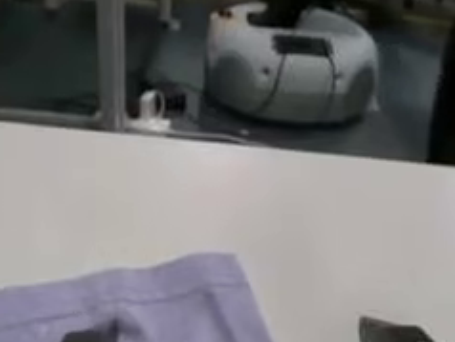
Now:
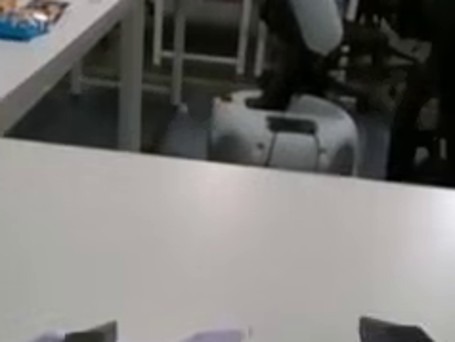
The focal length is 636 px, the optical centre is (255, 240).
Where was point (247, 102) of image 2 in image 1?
[249, 18]
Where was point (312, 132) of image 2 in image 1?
[326, 54]
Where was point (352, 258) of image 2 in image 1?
out of view
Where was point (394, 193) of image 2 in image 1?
out of view
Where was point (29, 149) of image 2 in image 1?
out of view
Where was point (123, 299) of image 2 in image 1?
out of view
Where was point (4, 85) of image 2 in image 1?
out of view
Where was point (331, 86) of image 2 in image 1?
out of view
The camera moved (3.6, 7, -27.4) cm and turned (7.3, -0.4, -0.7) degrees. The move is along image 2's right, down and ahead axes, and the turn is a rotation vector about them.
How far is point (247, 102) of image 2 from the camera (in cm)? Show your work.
In image 1: (249, 18)
Lens distortion: small
With the camera's turn undone = (249, 18) rotated by (-7.3, 0.4, 0.7) degrees = (256, 105)
Disparity in x = 256 - 247 = 9 px, too small to triangulate
Estimated depth ≈ 247.0 cm
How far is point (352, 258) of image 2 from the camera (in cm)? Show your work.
In image 1: out of view, so can't triangulate
Estimated depth ≈ 49.3 cm
